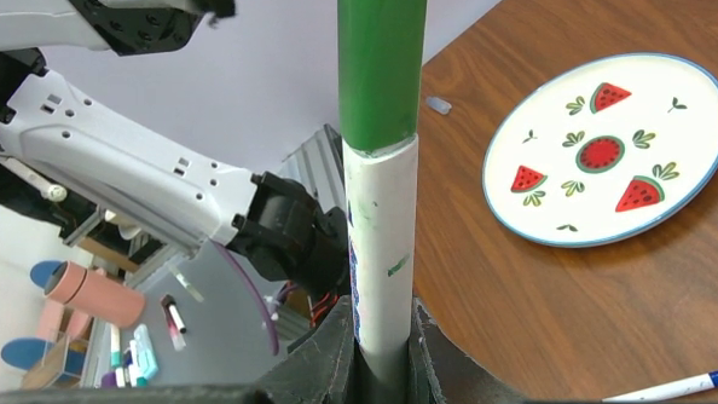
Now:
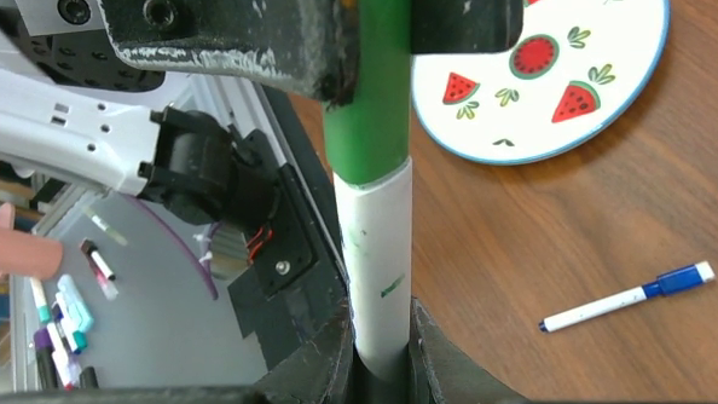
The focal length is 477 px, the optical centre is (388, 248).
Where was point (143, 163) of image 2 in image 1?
[237, 216]
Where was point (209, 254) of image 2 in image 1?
[276, 316]
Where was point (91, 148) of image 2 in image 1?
[198, 196]
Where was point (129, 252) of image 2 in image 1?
[204, 308]
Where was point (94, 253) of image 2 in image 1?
[172, 307]
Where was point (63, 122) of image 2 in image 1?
[182, 173]
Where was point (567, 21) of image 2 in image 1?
[632, 125]
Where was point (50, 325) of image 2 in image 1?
[118, 370]
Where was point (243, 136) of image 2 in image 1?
[324, 211]
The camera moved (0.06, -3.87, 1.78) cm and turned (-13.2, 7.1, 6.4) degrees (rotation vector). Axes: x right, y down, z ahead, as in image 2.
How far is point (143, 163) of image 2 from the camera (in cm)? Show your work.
Same point in image 1: (237, 216)
Lens distortion: small
With the camera's turn undone = (237, 216) rotated by (13.2, -7.1, -6.4) degrees = (152, 120)
Parallax in y = 120 − 163 = -43 px
Pixels from centre = 120 − 248 = -128 px
Depth = (focal length × move down − pixels from centre × move ahead) ÷ parallax = (477 × (-3.87) − (-128) × 1.78) ÷ (-43) = (-1845.99 − (-227.84)) ÷ (-43) = -1618.15 ÷ (-43) = 37.6 cm
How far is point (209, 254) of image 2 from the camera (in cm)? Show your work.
Same point in image 1: (276, 316)
Lens distortion: small
With the camera's turn undone = (276, 316) rotated by (13.2, -7.1, -6.4) degrees = (215, 222)
Parallax in y = 222 − 254 = -32 px
Pixels from centre = 222 − 248 = -26 px
Depth = (focal length × move down − pixels from centre × move ahead) ÷ parallax = (477 × (-3.87) − (-26) × 1.78) ÷ (-32) = (-1845.99 − (-46.28)) ÷ (-32) = -1799.71 ÷ (-32) = 56.2 cm
